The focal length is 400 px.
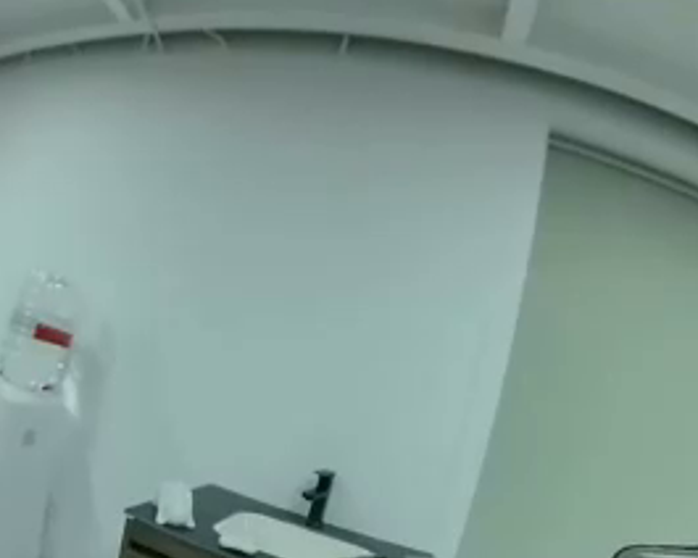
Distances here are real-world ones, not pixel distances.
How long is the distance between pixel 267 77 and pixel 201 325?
117.7 cm

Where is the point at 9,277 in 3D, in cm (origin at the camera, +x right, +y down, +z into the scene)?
(-162.2, -8.1, 162.6)

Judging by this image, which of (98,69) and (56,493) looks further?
(98,69)

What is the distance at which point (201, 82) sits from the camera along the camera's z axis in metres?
1.86

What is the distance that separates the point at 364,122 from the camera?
165.2 cm

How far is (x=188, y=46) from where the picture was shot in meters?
1.98

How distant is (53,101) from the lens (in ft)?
6.60

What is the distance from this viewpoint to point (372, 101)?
169.0cm

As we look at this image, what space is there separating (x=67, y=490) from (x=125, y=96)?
1.88 metres

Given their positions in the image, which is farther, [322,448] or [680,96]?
[680,96]

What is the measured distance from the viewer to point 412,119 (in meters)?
1.63

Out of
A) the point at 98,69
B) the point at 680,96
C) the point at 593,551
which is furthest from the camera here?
the point at 98,69

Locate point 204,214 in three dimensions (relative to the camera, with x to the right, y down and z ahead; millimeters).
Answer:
(-574, -268, 1579)

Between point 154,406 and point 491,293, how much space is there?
1.28m

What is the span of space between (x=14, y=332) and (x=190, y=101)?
1257mm

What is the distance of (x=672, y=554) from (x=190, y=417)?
1432mm

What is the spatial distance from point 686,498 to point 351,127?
6.626 feet

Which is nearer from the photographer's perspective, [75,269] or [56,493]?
[56,493]

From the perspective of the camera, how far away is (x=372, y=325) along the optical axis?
134.5 centimetres

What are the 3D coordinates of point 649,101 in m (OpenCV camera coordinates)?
(1.251, -0.825, 1.442)

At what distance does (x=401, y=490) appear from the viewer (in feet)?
3.74

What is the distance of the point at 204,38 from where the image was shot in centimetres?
198.7

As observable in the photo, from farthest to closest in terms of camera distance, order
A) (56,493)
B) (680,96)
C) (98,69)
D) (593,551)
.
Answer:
(98,69) → (680,96) → (56,493) → (593,551)
